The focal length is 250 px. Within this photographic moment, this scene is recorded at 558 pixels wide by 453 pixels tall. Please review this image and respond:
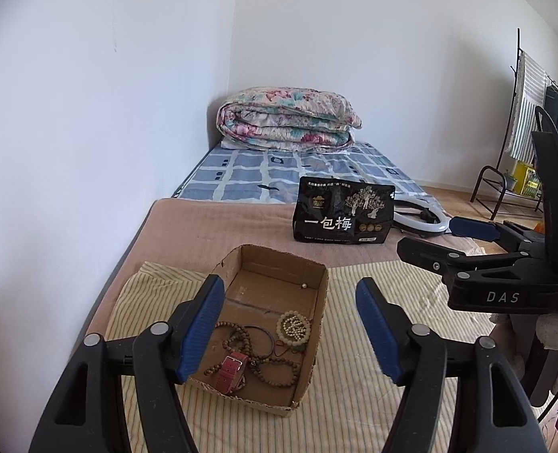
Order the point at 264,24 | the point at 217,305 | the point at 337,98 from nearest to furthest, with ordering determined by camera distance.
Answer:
the point at 217,305 → the point at 337,98 → the point at 264,24

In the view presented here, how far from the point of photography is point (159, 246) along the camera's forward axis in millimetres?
508

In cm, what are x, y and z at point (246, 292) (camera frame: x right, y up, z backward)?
(-5.8, -11.5, -42.1)

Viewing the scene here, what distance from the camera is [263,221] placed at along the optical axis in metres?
0.633

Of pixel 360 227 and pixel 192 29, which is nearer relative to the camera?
pixel 360 227

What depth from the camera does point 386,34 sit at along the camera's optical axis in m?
1.219

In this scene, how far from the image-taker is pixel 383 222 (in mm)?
554

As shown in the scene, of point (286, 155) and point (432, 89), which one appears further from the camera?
point (432, 89)

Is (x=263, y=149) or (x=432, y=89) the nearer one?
(x=263, y=149)

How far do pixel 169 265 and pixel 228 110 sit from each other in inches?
34.93

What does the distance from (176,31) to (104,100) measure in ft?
1.343

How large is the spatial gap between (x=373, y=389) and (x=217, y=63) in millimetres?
1447

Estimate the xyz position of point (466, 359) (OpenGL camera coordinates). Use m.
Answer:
(0.062, -0.046, -0.056)

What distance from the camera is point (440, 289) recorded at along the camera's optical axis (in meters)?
0.442

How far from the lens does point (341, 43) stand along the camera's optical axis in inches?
50.67

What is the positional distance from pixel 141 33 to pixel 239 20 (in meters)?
1.227

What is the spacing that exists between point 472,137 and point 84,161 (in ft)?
8.285

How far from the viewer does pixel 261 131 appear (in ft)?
3.820

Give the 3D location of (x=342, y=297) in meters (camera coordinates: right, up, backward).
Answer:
(0.115, -0.132, -0.432)

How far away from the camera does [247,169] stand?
97.5cm

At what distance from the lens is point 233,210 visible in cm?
66.2

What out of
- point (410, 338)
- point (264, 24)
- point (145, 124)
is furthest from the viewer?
point (264, 24)

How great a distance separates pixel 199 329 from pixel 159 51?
708 millimetres
